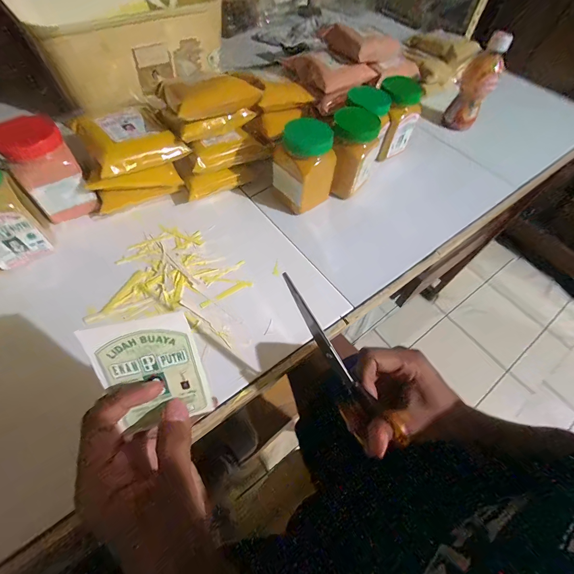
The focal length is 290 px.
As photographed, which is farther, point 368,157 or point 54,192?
point 368,157

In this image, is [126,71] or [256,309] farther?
[126,71]

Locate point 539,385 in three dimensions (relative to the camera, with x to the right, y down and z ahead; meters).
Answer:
(0.921, 0.361, 1.067)

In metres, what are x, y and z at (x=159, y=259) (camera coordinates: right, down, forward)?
(-0.161, -0.035, 0.371)

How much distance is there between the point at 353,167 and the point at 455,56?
1.431ft

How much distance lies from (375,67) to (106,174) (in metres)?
0.48

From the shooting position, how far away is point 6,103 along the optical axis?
0.51 meters

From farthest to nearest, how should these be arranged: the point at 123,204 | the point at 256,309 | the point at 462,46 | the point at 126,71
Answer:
the point at 462,46 > the point at 126,71 > the point at 123,204 > the point at 256,309

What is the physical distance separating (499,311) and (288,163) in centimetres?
128.2

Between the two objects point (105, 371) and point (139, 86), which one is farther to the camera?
point (139, 86)

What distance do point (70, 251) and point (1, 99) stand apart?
1.204 feet

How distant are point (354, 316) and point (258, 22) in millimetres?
850

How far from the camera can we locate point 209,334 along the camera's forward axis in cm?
32.3

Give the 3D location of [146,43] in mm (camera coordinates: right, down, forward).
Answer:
(-211, -364, 438)

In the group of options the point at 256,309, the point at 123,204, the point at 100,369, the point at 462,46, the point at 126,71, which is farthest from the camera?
the point at 462,46

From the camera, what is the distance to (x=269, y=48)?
2.303 feet

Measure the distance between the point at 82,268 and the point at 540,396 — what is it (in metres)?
1.42

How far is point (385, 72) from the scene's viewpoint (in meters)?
0.52

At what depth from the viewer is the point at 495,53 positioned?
0.49m

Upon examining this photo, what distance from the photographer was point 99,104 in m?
0.45

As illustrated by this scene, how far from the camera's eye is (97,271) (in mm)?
403

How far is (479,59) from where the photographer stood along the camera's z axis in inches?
20.42

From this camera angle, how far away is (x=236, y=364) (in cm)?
31.0
